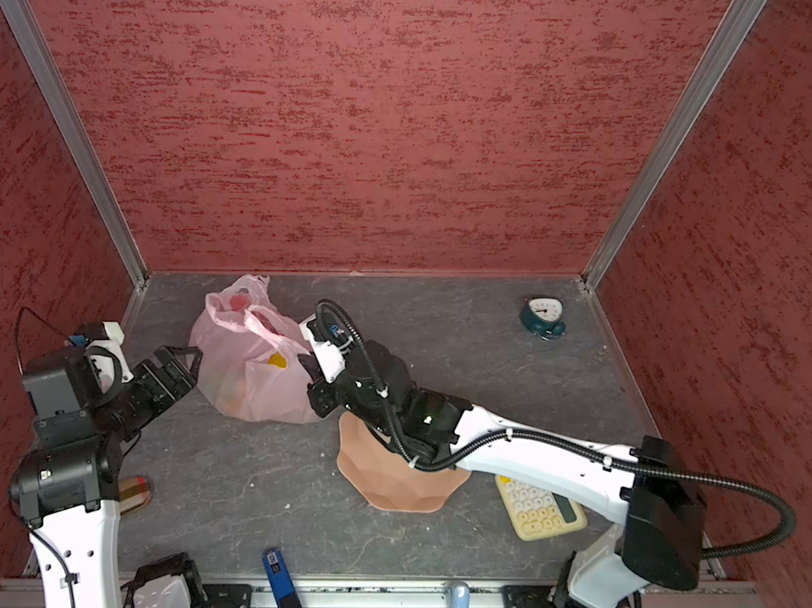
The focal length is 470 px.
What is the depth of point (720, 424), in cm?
85.5
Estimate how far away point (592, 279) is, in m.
1.26
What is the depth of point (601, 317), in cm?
122.5
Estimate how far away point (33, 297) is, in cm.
85.0
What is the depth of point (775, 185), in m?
0.75
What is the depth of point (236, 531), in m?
0.84
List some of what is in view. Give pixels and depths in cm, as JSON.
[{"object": "teal twin-bell alarm clock", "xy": [542, 317], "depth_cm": 110.7}]
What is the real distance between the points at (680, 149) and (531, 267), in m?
0.41
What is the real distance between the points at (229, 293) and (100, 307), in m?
0.43
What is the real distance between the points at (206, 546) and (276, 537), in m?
0.12
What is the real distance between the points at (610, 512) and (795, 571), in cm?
51.7
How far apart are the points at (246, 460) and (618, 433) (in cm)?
75.2
